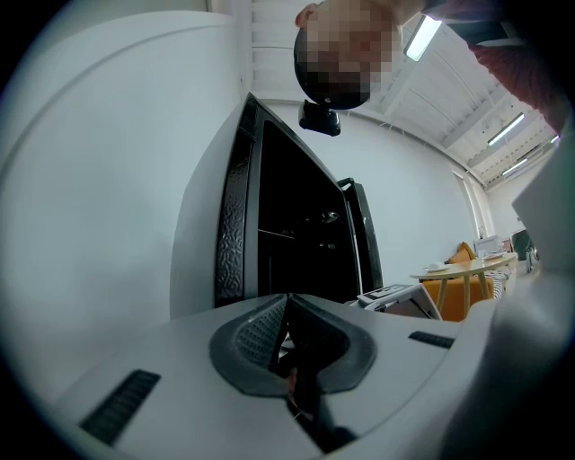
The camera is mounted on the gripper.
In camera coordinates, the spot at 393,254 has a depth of 105 cm.
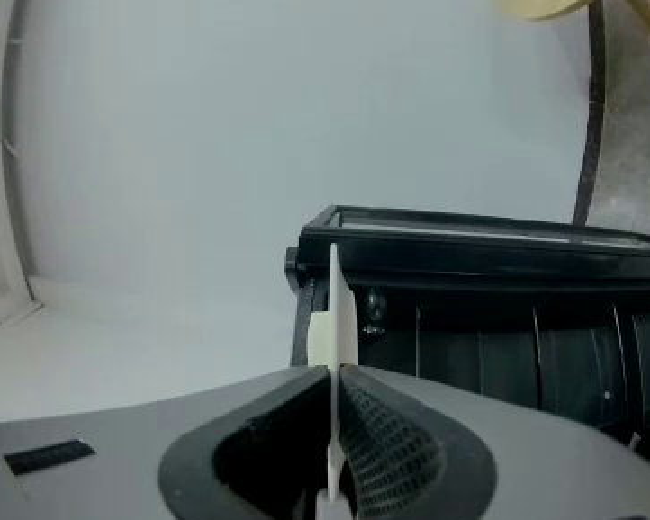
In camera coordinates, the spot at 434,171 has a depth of 92 cm.
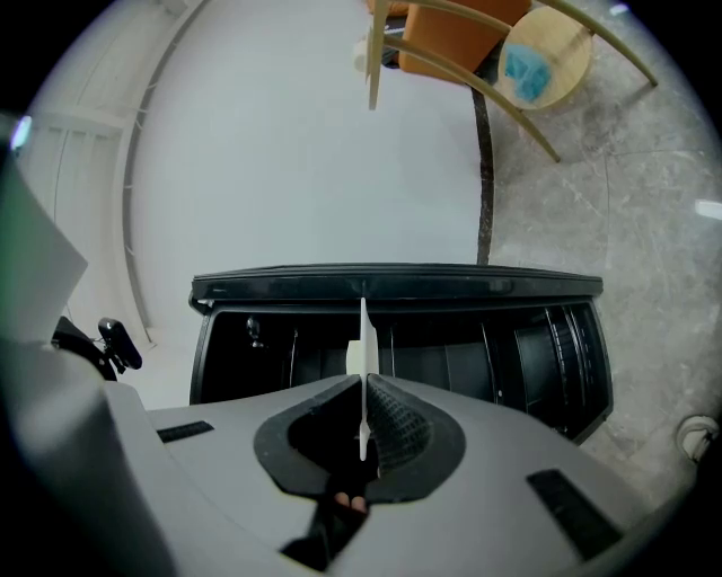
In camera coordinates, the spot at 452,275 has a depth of 24 cm.
